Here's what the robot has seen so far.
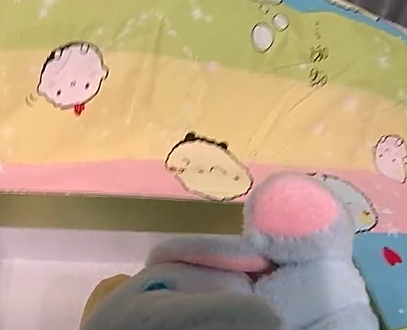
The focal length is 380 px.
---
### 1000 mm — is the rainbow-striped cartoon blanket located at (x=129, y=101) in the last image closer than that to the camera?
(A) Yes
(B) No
(A) Yes

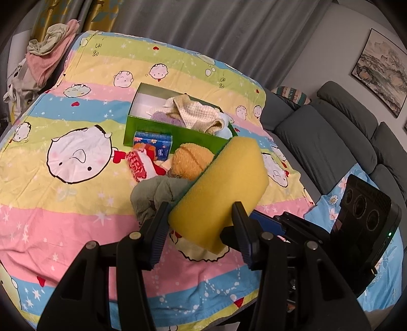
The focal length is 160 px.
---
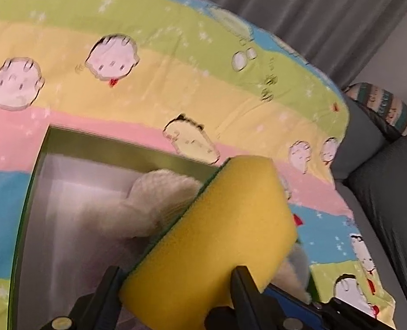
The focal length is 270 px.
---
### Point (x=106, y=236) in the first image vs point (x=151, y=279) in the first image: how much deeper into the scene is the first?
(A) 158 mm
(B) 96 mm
(A) 158 mm

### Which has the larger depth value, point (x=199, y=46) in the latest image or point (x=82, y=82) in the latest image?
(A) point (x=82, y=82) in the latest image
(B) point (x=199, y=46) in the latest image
(B) point (x=199, y=46) in the latest image

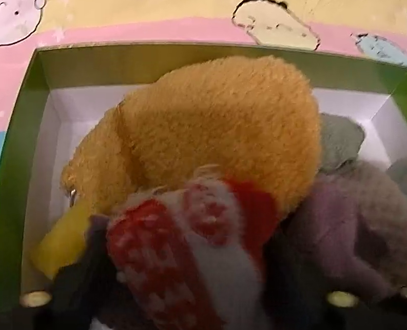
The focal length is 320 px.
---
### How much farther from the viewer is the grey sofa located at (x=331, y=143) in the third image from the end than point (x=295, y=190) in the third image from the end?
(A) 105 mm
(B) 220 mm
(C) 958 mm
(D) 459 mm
(B) 220 mm

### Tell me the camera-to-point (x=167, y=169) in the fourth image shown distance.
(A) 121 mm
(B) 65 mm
(A) 121 mm

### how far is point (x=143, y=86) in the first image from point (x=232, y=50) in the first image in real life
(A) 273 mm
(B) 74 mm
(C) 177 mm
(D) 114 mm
(D) 114 mm

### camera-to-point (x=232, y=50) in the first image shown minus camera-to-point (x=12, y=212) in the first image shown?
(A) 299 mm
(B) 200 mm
(B) 200 mm

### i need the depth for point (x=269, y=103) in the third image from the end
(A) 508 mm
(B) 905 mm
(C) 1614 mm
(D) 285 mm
(B) 905 mm

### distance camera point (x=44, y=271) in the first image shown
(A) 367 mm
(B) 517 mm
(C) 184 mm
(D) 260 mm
(D) 260 mm

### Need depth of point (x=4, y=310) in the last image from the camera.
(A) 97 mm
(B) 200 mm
(A) 97 mm

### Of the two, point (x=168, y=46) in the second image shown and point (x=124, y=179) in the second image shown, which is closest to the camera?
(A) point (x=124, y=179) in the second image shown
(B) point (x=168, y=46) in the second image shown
(A) point (x=124, y=179) in the second image shown

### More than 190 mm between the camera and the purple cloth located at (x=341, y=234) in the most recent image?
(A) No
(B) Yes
(A) No

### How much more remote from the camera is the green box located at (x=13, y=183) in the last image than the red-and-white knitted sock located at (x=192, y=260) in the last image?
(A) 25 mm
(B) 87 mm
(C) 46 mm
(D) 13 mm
(C) 46 mm

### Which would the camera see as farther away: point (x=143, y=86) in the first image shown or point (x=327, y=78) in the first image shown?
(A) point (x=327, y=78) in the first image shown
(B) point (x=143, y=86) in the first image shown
(A) point (x=327, y=78) in the first image shown

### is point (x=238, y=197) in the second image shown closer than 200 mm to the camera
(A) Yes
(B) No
(A) Yes

